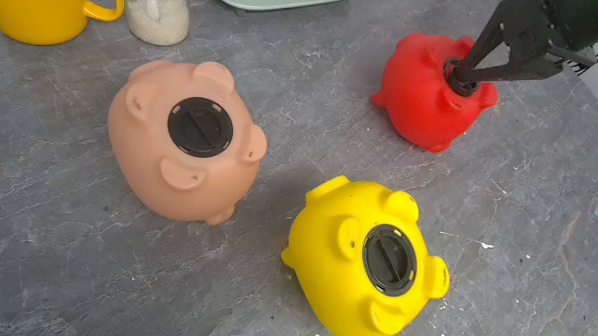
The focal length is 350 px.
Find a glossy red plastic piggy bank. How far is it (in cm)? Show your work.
Pixel: (432, 115)
Endpoints: (397, 44), (471, 124)
Apparent size = sqrt((471 - 397)^2 + (124 - 44)^2) = 109 px
Physical size: about 11.5 cm
Distance = focal length * physical size / apparent size = 350 * 11.5 / 109 = 36.9 cm
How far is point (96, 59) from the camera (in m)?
0.357
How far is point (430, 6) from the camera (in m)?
0.597
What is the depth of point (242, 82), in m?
0.400
